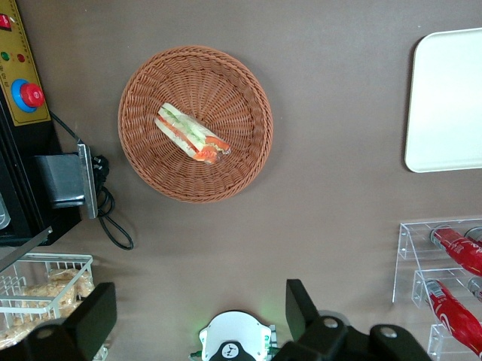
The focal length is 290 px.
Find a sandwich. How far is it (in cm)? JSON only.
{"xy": [190, 134], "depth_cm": 49.1}
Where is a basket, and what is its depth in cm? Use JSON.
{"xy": [151, 173], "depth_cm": 58.8}
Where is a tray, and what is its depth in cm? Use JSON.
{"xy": [448, 101], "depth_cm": 56.4}
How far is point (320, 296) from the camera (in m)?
0.723
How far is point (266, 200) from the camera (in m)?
0.647
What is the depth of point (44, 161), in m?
0.550
